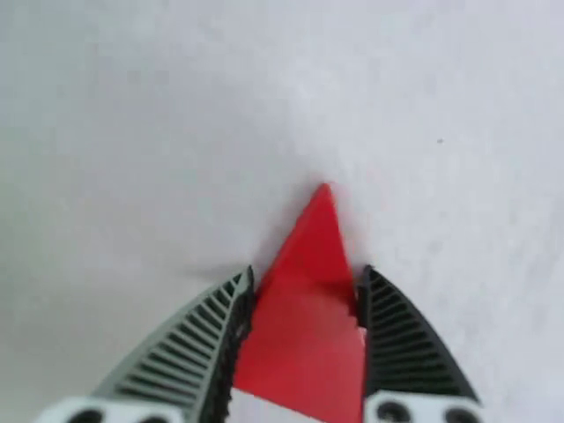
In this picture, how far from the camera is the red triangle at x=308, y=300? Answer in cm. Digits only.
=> 12.2
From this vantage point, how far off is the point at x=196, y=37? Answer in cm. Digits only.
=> 9.7
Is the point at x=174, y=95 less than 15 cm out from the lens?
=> yes
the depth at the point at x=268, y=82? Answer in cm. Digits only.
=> 10.1
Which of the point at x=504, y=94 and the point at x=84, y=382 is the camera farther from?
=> point at x=84, y=382
